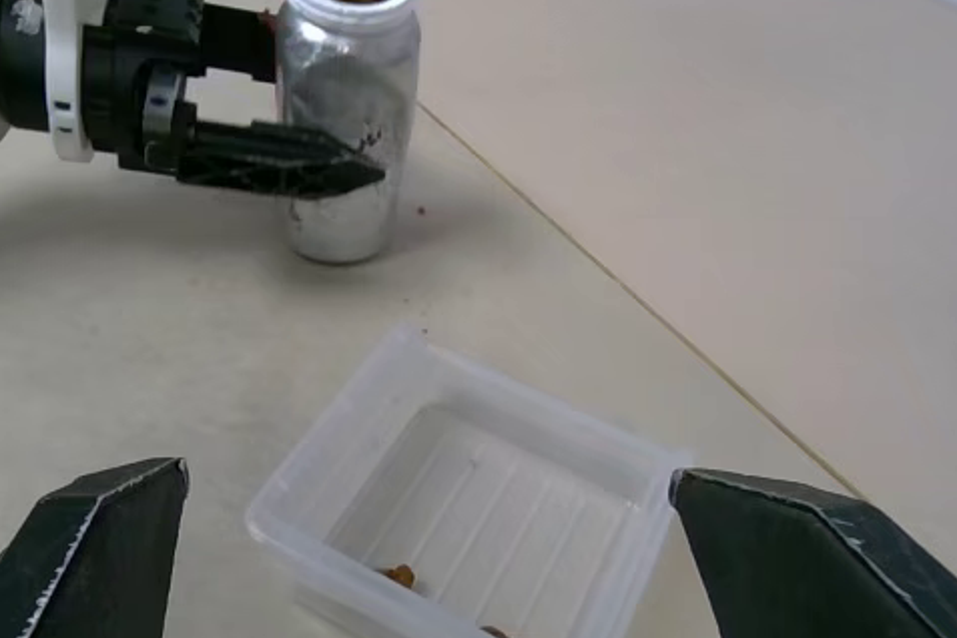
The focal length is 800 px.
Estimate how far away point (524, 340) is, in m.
0.312
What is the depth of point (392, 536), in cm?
24.9
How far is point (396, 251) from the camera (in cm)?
34.2
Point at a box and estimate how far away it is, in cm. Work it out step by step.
Position in the image: (470, 534)
Opposite edges: (294, 449), (635, 607)
Size in pixels = sqrt((635 - 294)**2 + (607 - 449)**2) = 376 px
Physical size ~ 11.6 cm
Depth = focal length * physical size / size in pixels = 800 * 11.6 / 376 = 24.7 cm
